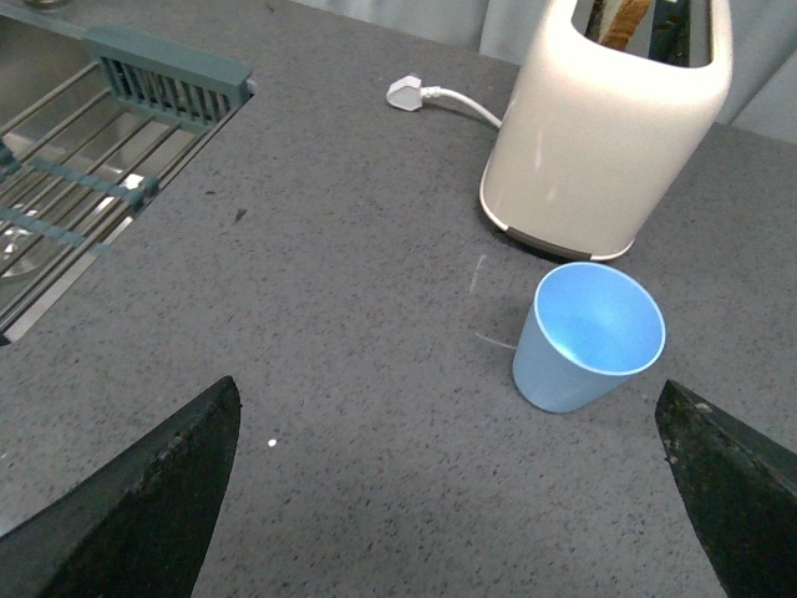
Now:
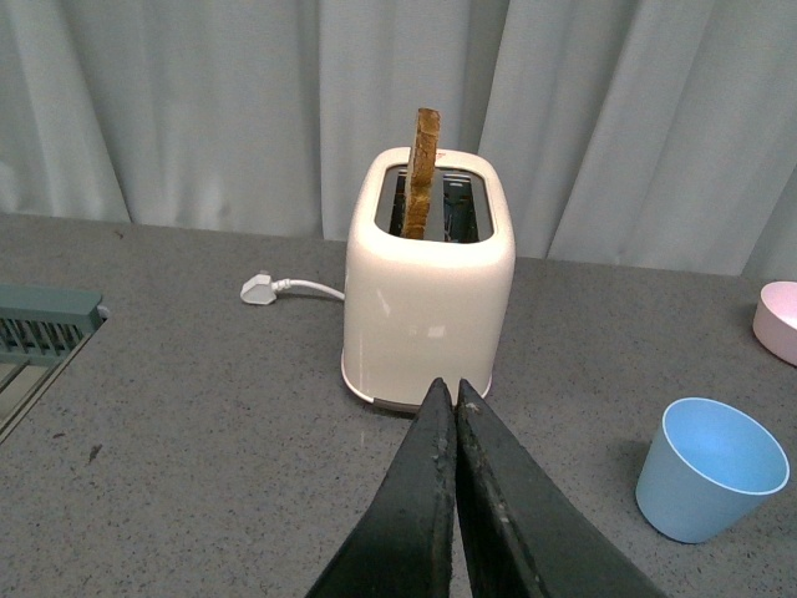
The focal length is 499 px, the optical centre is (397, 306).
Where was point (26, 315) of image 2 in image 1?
[182, 76]
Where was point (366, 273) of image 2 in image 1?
[545, 81]
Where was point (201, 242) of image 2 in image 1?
[351, 32]
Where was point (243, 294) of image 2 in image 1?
[389, 94]
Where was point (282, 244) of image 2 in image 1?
[434, 50]
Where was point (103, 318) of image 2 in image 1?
[251, 93]
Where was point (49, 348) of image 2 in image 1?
[198, 115]
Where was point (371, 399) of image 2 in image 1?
[505, 226]
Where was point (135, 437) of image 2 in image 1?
[275, 210]
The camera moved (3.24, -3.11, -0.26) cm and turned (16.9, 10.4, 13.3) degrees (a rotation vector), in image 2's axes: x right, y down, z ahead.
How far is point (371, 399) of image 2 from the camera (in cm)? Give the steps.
Same point in image 1: (505, 226)
Lens distortion: small
Corrected for the turn = (505, 226) rotated by (-16.9, -10.4, -13.3) degrees = (409, 362)
Parallax in x = 409 - 371 = 38 px
Pixels from centre = 409 - 397 = 12 px
Depth = (focal length × move right - pixels from centre × move ahead) / parallax = (499 × 3.24 - 12 × (-0.26)) / 38 = (1616.76 - (-3.12)) / 38 = 1619.88 / 38 = 42.6 cm
